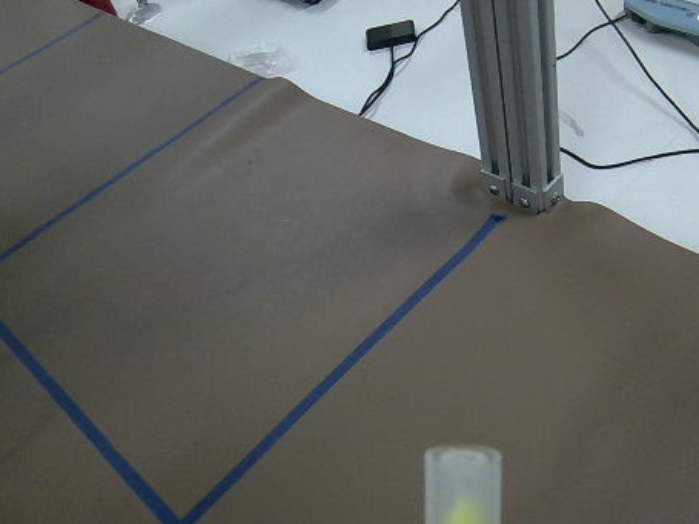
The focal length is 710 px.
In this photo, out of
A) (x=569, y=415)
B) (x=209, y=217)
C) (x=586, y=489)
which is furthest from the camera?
(x=209, y=217)

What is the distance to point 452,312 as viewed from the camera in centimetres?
54.8

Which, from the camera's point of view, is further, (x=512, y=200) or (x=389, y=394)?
(x=512, y=200)

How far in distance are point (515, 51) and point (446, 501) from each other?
41.7 cm

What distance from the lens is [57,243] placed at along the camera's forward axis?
74.3cm

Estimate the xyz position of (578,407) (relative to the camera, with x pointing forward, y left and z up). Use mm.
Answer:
(463, -154, -98)

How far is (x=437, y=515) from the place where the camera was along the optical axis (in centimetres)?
15.4

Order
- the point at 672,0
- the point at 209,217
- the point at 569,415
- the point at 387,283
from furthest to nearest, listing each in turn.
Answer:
the point at 672,0
the point at 209,217
the point at 387,283
the point at 569,415

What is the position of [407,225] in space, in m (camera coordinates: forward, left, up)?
(0.631, -0.052, 0.033)

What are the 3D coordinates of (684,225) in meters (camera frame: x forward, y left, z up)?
(0.686, -0.333, 0.037)

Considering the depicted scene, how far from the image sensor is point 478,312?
0.541 m

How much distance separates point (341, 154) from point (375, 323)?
0.232 metres

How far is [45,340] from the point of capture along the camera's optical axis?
0.643 m

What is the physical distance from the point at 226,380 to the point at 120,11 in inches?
42.12

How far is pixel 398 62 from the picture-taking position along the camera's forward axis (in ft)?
3.403

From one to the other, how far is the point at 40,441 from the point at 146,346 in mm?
108

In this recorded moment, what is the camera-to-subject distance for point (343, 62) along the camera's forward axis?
3.526 ft

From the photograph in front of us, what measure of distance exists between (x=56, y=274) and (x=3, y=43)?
1.966 feet

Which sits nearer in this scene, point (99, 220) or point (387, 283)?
point (387, 283)

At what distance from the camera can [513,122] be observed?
550mm

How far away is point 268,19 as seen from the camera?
4.041 feet

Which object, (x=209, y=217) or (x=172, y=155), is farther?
(x=172, y=155)

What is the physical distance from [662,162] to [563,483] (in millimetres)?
462
